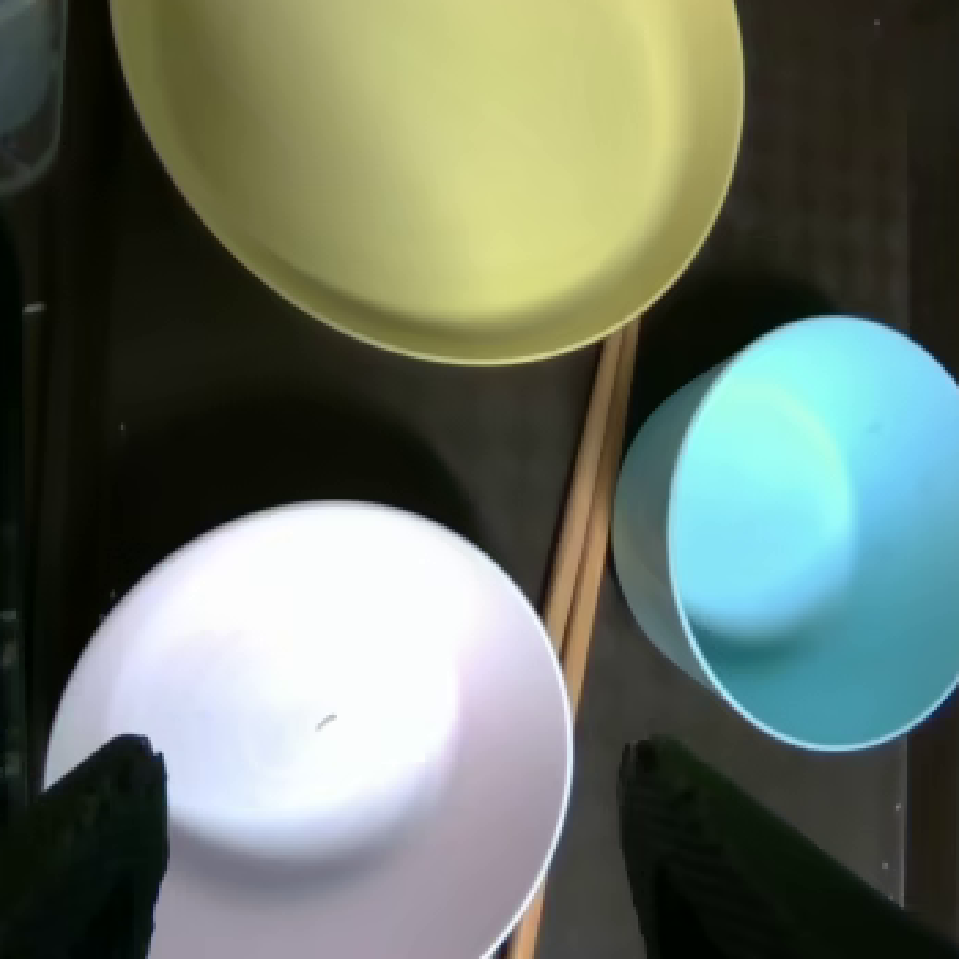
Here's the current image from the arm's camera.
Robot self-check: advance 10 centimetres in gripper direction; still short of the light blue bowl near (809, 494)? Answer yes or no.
Yes
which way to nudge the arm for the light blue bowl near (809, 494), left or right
Right
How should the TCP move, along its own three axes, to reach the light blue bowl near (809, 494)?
14.1 centimetres right, 6.6 centimetres down, 19.2 centimetres forward
